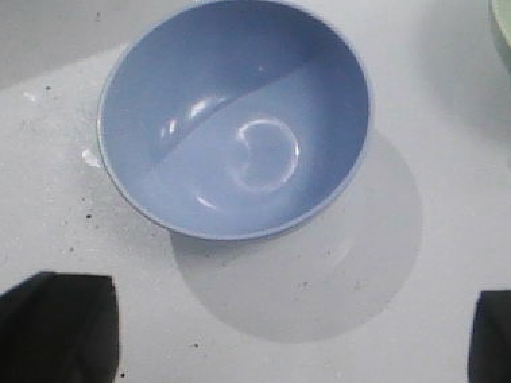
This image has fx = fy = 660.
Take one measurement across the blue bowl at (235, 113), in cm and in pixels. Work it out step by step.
Real span ≈ 13.2 cm
Opposite edges: (99, 118), (370, 118)
Apparent span = 370 - 99 = 271 px
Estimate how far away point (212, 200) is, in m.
0.35
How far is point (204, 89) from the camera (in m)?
0.37
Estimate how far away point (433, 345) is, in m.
0.32
